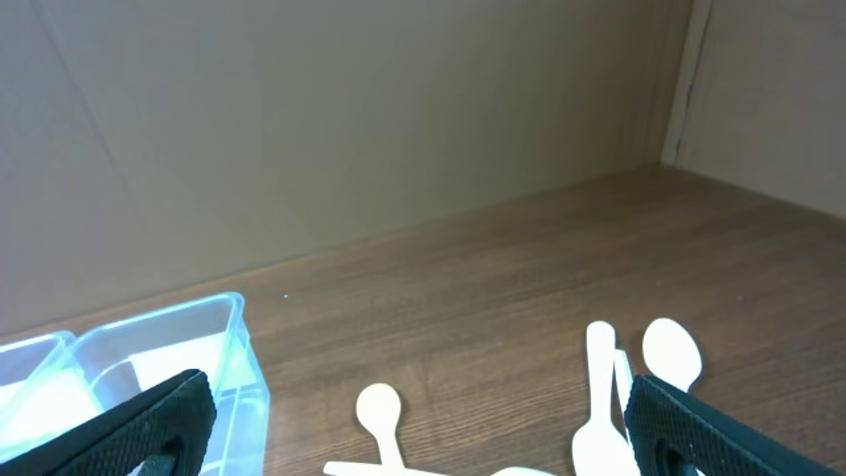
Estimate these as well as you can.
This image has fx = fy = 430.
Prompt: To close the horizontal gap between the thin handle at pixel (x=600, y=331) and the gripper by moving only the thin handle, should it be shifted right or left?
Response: left

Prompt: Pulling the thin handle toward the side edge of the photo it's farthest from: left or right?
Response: left

